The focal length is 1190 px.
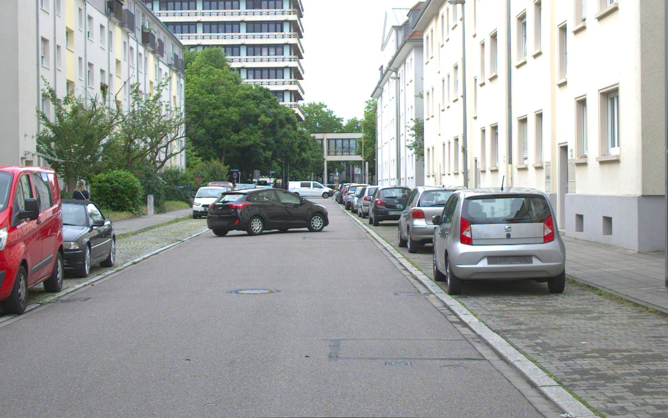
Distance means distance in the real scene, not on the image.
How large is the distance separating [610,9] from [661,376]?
17.4 metres

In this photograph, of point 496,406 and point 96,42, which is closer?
point 496,406

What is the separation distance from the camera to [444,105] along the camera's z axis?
63225 millimetres

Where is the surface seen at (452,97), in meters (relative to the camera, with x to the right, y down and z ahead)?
(5.87, -5.19, 58.26)

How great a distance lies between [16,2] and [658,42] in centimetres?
2166

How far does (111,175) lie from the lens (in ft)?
173

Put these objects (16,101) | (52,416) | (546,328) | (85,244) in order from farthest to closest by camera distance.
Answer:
(16,101) → (85,244) → (546,328) → (52,416)

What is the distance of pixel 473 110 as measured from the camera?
48.0 m

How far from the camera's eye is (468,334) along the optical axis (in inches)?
492

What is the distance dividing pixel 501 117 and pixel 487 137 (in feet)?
12.0

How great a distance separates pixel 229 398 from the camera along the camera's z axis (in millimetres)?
8608

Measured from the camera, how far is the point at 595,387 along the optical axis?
9088 millimetres

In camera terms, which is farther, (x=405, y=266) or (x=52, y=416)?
(x=405, y=266)

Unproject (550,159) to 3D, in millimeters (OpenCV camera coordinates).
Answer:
(6130, -1270, 33364)

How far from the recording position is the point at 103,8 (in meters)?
70.6

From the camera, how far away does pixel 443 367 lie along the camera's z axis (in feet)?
33.3

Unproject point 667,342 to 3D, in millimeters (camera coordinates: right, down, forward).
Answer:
(3221, 1313, 11436)

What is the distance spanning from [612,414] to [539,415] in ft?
1.61

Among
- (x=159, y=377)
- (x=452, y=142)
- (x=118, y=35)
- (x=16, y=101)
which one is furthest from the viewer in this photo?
(x=118, y=35)

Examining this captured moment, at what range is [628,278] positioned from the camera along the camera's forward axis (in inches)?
707

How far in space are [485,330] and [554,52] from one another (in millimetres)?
20217

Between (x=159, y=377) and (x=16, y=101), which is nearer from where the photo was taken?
(x=159, y=377)

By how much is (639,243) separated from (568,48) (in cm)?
900
